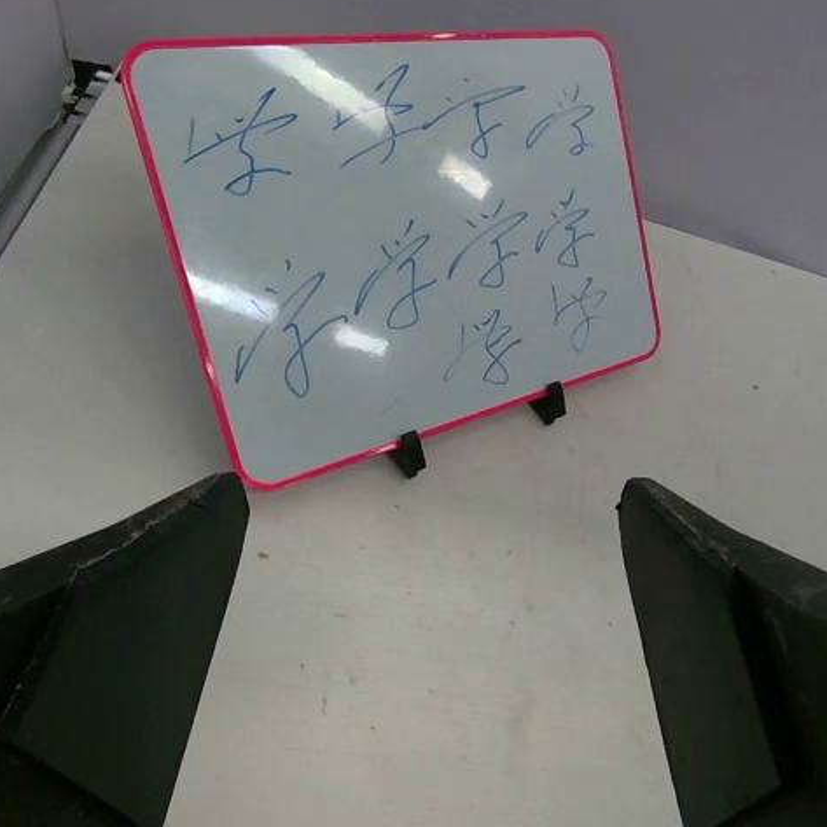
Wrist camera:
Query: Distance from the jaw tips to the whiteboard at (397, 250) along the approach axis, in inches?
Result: 13 inches
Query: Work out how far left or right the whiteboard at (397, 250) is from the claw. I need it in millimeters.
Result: 39 millimeters to the left
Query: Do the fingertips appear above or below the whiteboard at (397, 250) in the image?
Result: below
